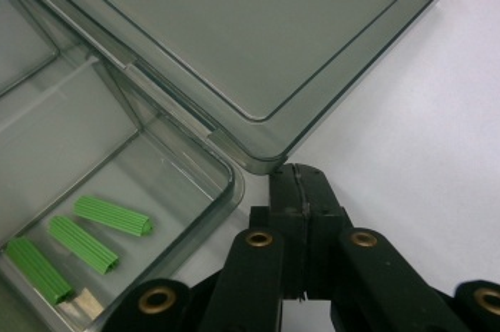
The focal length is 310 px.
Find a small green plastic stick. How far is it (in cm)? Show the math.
Location: (66, 232)
Edge pixels: (50, 220), (112, 267)
Span in the image = sqrt((112 - 50)^2 + (267 - 220)^2) = 78 px
Physical span ≈ 2.5 cm
Distance = focal length * physical span / span in the image = 310 * 2.5 / 78 = 9.9 cm
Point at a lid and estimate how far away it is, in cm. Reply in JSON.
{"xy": [255, 60], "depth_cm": 12.9}
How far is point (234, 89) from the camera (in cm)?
12.3
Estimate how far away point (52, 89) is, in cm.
7.5
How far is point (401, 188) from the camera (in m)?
0.119
